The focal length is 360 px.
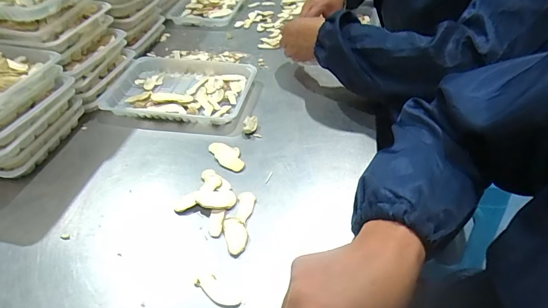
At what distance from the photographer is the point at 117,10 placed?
2.428 feet

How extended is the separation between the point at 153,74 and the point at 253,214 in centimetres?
40.4

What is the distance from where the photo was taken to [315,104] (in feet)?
1.954

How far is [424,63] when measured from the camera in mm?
460

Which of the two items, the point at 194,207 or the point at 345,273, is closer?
the point at 345,273

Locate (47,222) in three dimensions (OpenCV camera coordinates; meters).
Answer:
(-0.284, 0.085, 0.444)

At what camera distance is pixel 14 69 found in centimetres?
52.1

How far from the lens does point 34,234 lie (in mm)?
432

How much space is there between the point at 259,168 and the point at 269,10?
0.562 m

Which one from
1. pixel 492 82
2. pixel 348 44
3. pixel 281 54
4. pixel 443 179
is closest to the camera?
pixel 443 179

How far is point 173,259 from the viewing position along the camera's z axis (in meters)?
0.389

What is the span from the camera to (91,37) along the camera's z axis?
2.193ft

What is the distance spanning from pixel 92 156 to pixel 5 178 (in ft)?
0.369

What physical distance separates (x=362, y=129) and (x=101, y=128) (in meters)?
0.427

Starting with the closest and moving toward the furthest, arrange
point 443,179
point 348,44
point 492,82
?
point 443,179, point 492,82, point 348,44

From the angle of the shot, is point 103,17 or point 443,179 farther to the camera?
point 103,17

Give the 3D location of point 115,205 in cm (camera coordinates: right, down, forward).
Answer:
(-20.4, 6.6, 45.7)

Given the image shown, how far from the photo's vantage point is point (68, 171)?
52.0 cm

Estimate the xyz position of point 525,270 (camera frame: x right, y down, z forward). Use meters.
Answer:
(0.190, 0.088, 0.269)

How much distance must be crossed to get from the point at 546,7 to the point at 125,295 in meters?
0.606

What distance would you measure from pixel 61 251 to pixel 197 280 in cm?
17.4

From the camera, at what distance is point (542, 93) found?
27.2 centimetres

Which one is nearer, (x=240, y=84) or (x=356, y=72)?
(x=356, y=72)
